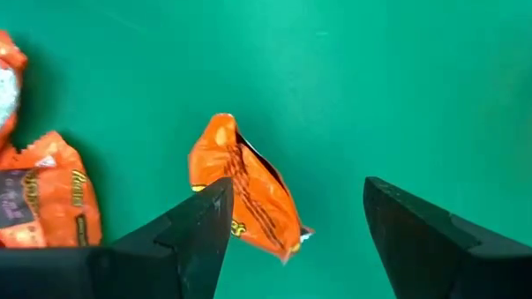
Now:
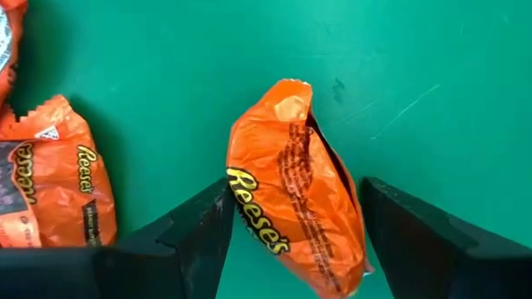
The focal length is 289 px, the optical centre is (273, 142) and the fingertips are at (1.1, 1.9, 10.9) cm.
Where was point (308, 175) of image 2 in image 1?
[247, 177]
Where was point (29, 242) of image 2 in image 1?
[35, 246]
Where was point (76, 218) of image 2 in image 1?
[70, 226]
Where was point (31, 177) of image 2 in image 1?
[36, 196]
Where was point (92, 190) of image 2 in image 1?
[82, 204]
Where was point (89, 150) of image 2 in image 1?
[80, 173]
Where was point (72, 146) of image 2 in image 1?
[67, 171]
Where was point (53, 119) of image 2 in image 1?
[49, 150]
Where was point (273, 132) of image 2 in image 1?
[216, 154]
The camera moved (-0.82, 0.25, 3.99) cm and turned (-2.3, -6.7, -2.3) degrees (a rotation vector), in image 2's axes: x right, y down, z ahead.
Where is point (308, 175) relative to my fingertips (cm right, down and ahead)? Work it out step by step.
Same point in image 1: (247, 177)
Lens distortion: small
Corrected for the turn = (247, 177) rotated by (2.3, 6.7, 2.3) degrees = (280, 165)
Disparity in x = 280 − 308 = -28 px
Pixels from centre = 280 − 273 = 7 px
Depth = (focal length × move right − pixels from centre × move ahead) ÷ disparity = (289 × (-0.82) − 7 × 3.99) ÷ (-28) = (-236.98 − 27.93) ÷ (-28) = -264.91 ÷ (-28) = 9.5 cm
Right of the camera = (x − centre x) × depth ÷ focal length = (308 − 273) × 9.5 ÷ 289 = 1.2 cm
Down from the camera = (y − centre y) × depth ÷ focal length = (175 − 142) × 9.5 ÷ 289 = 1.1 cm
From the fingertips = (right, down, depth) − fingertips = (1.2, 1.1, 9.5) − (1.1, 1.9, 10.9) = (0.1, -0.8, -1.4) cm
Between the fingers? maybe
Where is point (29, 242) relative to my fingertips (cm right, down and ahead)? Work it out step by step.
Same point in image 1: (35, 246)
Lens distortion: small
Corrected for the turn = (35, 246) rotated by (2.3, 6.7, 2.3) degrees = (86, 217)
Disparity in x = 86 − 29 = 57 px
Pixels from centre = 86 − 273 = -187 px
Depth = (focal length × move right − pixels from centre × move ahead) ÷ disparity = (289 × (-0.82) − (-187) × 3.99) ÷ 57 = (-236.98 − (-746.13)) ÷ 57 = 509.15 ÷ 57 = 8.9 cm
Right of the camera = (x − centre x) × depth ÷ focal length = (29 − 273) × 8.9 ÷ 289 = -7.5 cm
Down from the camera = (y − centre y) × depth ÷ focal length = (242 − 142) × 8.9 ÷ 289 = 3.1 cm
From the fingertips = (right, down, depth) − fingertips = (-7.5, 3.1, 8.9) − (1.1, 1.9, 10.9) = (-8.6, 1.2, -2.0) cm
Between the fingers? no
